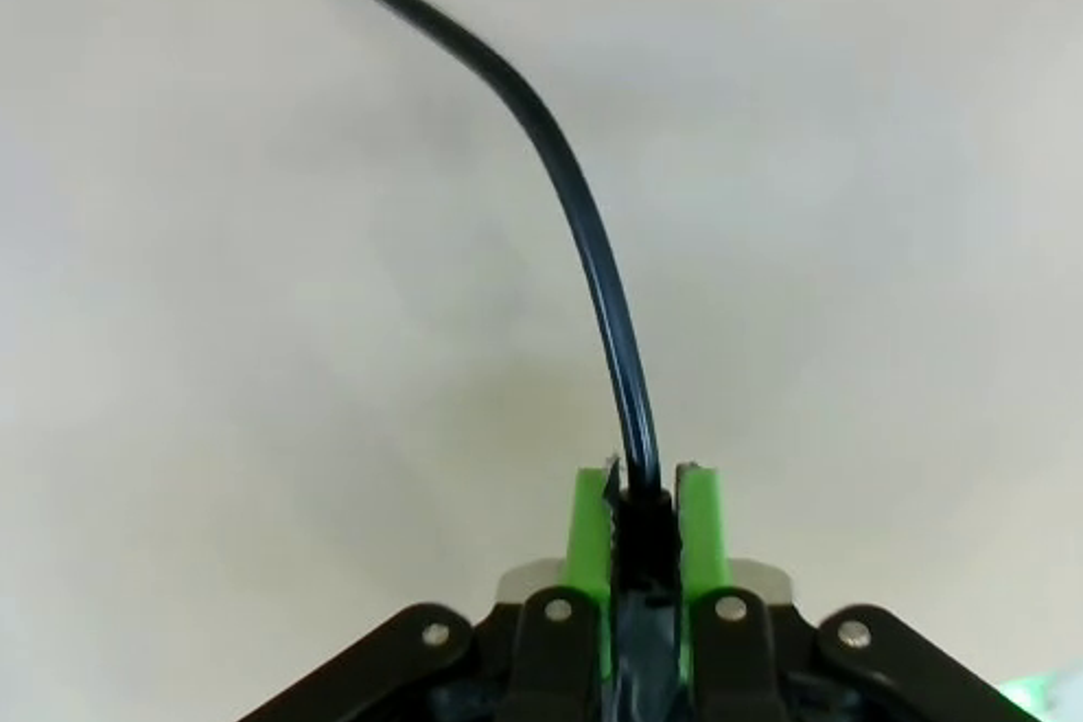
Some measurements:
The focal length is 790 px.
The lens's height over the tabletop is 25 centimetres.
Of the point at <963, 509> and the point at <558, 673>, the point at <558, 673> is higher.
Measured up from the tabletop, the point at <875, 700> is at 18 centimetres.
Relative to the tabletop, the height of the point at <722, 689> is 18 centimetres.
